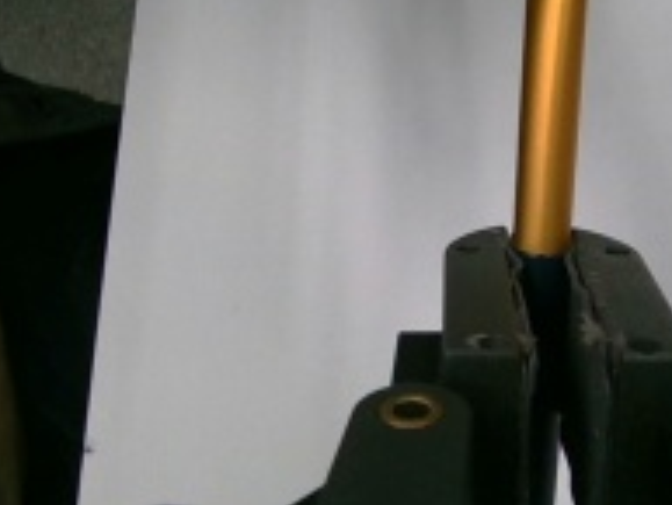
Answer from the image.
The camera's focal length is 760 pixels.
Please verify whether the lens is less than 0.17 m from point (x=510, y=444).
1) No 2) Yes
2
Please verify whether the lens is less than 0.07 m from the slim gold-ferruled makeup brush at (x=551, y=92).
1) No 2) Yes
1
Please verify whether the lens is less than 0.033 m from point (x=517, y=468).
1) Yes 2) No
2
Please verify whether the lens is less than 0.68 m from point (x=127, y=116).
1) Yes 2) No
1
